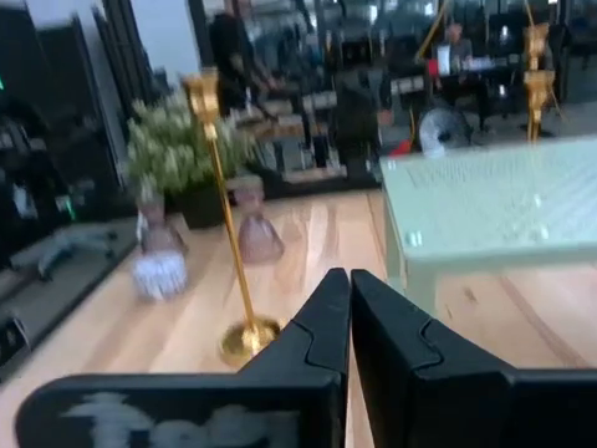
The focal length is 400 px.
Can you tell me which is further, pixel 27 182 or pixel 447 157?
pixel 27 182

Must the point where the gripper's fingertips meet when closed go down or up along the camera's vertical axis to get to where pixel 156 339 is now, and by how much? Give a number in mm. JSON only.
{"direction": "down", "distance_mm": 97}

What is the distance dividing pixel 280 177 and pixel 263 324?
1.339ft

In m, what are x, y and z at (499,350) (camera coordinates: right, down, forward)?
(0.164, 0.103, 0.323)

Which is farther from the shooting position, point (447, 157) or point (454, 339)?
point (447, 157)

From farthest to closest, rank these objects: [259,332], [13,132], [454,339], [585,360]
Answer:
[13,132]
[259,332]
[585,360]
[454,339]

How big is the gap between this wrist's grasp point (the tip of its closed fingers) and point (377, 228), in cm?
49.0

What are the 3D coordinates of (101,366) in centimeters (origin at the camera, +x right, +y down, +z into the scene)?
(-18.4, 13.3, 38.8)

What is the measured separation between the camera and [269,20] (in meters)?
2.987

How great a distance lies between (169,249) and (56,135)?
0.473m

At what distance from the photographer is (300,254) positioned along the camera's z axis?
54.7 centimetres

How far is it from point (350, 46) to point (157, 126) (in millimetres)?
302

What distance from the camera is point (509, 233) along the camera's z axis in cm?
22.0

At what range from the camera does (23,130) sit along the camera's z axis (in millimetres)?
781

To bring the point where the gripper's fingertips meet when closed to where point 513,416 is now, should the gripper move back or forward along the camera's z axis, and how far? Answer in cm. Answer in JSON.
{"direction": "back", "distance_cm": 7.4}

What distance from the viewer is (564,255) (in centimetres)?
20.0

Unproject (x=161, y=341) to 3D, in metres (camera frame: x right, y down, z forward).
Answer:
(-0.136, 0.117, 0.410)

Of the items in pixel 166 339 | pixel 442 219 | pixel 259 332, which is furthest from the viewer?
pixel 166 339

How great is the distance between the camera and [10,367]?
393 millimetres

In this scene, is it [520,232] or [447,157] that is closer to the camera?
[520,232]

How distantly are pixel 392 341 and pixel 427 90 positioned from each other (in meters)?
0.568

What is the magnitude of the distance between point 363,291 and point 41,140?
91.0cm

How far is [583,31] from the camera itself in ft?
11.761

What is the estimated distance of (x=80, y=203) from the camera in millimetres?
837

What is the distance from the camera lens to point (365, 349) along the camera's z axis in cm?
8.7

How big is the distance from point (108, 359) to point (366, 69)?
472 mm

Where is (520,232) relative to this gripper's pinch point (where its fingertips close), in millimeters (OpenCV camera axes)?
(107, -14, 110)
